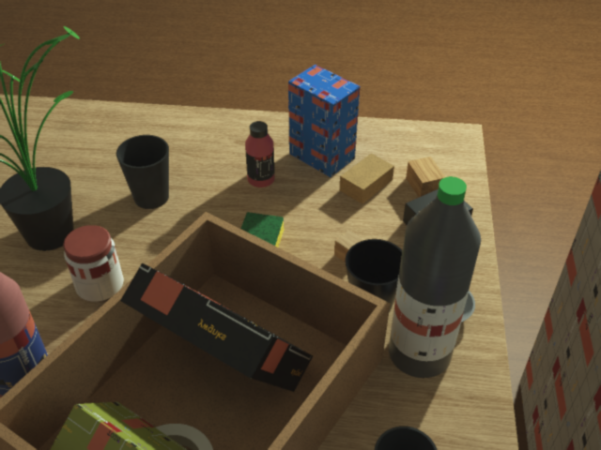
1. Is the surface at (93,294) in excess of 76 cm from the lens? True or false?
True
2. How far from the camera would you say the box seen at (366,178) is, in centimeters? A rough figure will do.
123 cm
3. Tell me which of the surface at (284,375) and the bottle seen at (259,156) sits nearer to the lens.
The surface at (284,375)
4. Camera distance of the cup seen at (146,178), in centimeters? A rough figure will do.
117 cm
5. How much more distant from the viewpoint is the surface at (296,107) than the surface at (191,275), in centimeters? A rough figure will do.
18 cm
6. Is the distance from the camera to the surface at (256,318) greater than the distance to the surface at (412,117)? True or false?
False
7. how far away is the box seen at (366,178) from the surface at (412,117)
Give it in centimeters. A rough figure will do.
165 cm
